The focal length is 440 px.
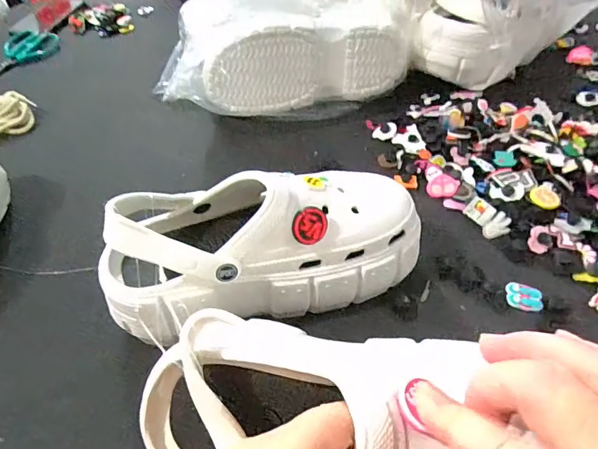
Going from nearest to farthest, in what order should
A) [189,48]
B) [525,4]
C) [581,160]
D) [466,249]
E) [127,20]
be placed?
[466,249], [581,160], [189,48], [525,4], [127,20]

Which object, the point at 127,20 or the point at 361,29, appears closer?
the point at 361,29

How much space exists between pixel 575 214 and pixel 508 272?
0.301 ft

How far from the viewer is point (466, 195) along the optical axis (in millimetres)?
458

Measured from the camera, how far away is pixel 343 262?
0.340 meters

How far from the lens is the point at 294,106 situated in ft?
1.874

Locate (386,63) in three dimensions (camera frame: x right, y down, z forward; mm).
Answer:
(107, -199, 557)

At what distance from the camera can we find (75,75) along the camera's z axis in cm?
71.5

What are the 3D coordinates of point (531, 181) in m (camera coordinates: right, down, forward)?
(0.230, -0.043, 0.458)

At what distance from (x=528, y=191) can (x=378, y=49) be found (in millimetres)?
240

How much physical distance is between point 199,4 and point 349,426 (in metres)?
0.566

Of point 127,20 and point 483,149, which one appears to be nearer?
point 483,149

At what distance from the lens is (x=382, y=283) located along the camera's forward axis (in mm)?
364

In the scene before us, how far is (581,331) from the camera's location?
0.360 m

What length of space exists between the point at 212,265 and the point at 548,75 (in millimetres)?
566

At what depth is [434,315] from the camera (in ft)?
1.208

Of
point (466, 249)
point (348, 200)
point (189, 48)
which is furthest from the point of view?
point (189, 48)

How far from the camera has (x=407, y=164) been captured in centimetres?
49.3

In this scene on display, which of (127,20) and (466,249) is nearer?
(466,249)

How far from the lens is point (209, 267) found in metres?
0.298

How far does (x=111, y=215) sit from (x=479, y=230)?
33.0 cm

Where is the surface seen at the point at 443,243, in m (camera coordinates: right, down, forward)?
(0.133, 0.018, 0.422)

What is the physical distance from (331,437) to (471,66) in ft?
1.671
